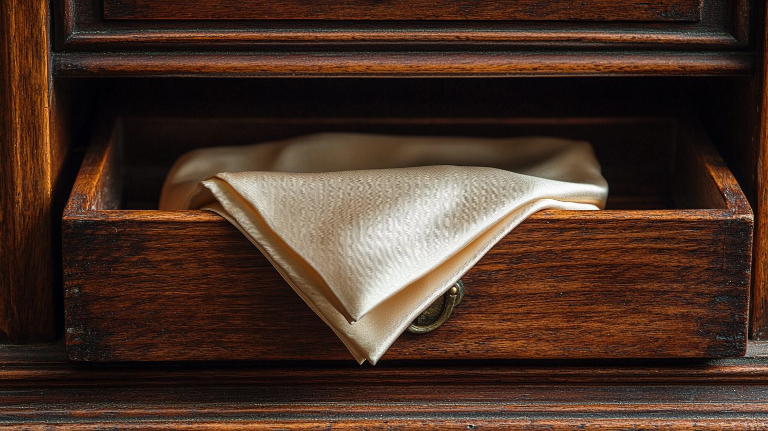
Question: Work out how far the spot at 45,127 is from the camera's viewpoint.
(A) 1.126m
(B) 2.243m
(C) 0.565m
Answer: (C)

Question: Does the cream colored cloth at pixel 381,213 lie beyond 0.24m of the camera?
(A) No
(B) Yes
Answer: (B)

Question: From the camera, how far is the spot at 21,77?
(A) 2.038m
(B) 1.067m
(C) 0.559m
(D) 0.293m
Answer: (C)

